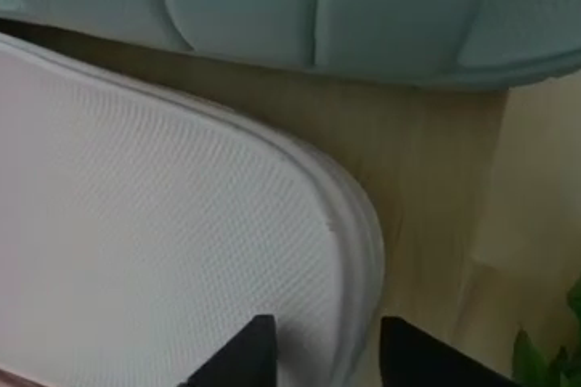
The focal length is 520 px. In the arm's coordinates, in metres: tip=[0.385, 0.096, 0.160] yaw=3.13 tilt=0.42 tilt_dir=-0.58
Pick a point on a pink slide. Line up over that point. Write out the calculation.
Pink slide: at (85, 217)
Going straight down, the gripper lands at: (329, 345)
Gap right in the image ≈ -0.067 m
Gap up in the image ≈ 0.025 m
Image right, in the arm's axes = (cos(yaw), sin(yaw)) = (cos(3.13), sin(3.13)) = (-1.000, 0.012)
Image up, in the arm's axes = (-sin(yaw), cos(yaw)) = (-0.012, -1.000)
Move = gap right · image right + gap up · image up = -0.067 · (-1.000, 0.012) + 0.025 · (-0.012, -1.000) = (0.067, -0.026) m
New position = tip + move = (0.385, 0.096) + (0.067, -0.026) = (0.452, 0.070) m
Distance to move = √(0.067² + (-0.026)²) = 0.072 m
Already lined up (within 0.02 m)? 0.072 ≥ 0.02, so no
